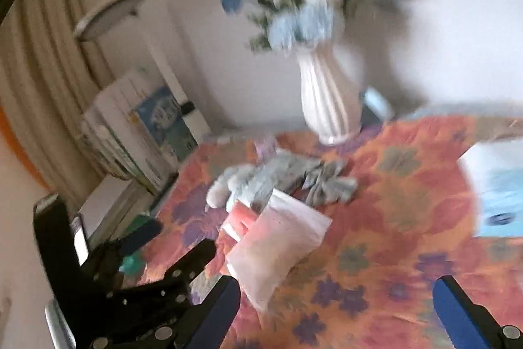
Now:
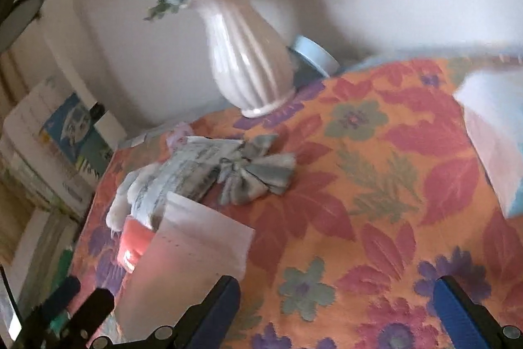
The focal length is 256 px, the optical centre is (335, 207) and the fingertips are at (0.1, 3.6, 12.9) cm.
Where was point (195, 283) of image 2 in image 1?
[289, 248]
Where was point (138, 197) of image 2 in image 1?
[238, 187]
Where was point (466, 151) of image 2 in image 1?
[466, 192]
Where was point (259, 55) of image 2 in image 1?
[337, 98]
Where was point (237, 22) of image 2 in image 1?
[324, 71]
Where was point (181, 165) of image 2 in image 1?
[275, 171]
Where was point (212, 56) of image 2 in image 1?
[303, 94]
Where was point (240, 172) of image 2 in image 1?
[320, 184]
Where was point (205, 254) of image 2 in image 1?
[297, 230]
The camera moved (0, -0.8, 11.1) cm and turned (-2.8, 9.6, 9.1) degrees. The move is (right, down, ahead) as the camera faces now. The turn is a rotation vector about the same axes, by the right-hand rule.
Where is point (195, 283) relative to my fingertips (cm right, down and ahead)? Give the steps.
In image 1: (289, 248)
Lens distortion: too large to triangulate
Estimated depth ≈ 12.5 cm
Right of the camera ≈ -7.9 cm
Down from the camera ≈ 4.3 cm
Offset = (right, down, depth) - fingertips = (-7.9, 4.3, 12.5) - (0.1, 3.6, 12.9) = (-8.0, 0.7, -0.4) cm
Would closing now pinch that exact spot? no
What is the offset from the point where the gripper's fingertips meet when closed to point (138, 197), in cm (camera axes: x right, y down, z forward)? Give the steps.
In image 1: (238, 187)
Lens distortion: too large to triangulate
Estimated depth ≈ 19.2 cm
Right of the camera ≈ -18.9 cm
Down from the camera ≈ -1.0 cm
Offset = (right, down, depth) - fingertips = (-18.9, -1.0, 19.2) - (0.1, 3.6, 12.9) = (-19.0, -4.6, 6.3) cm
Would closing now pinch that exact spot? no
